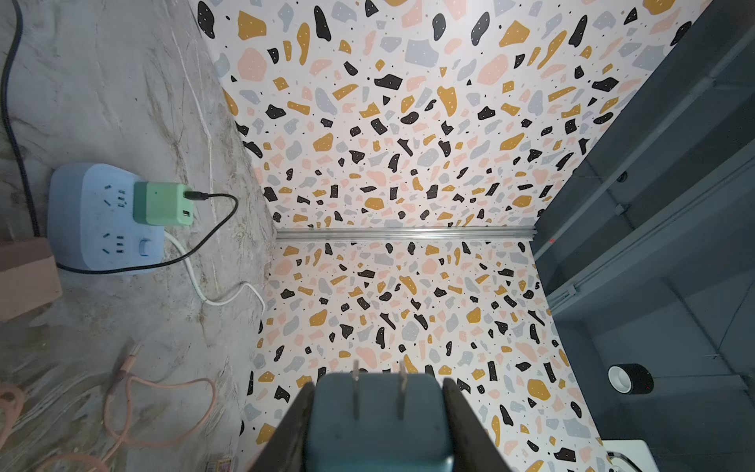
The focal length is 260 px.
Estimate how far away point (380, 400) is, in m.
0.079
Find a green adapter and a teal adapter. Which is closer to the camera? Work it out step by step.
Green adapter: pixel (161, 204), depth: about 27.0 cm
Teal adapter: pixel (378, 434), depth: about 7.2 cm
Compare the depths: 7.2 < 27.0
Closer to the camera: teal adapter
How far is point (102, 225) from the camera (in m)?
0.238
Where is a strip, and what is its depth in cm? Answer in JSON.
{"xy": [94, 217], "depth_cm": 23.1}
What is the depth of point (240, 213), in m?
0.594
